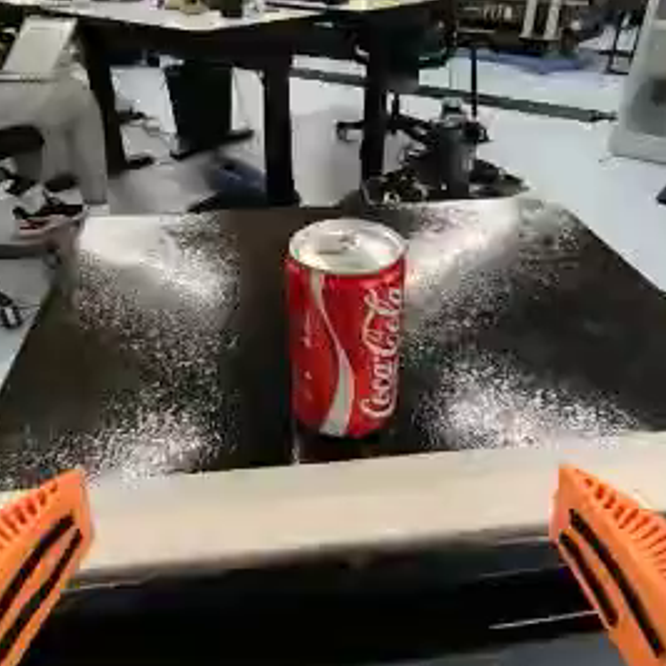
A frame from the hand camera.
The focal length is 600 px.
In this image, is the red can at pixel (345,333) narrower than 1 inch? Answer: Nope
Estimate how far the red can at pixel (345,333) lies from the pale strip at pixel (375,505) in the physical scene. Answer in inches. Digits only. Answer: 3
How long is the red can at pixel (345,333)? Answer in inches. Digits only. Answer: 4
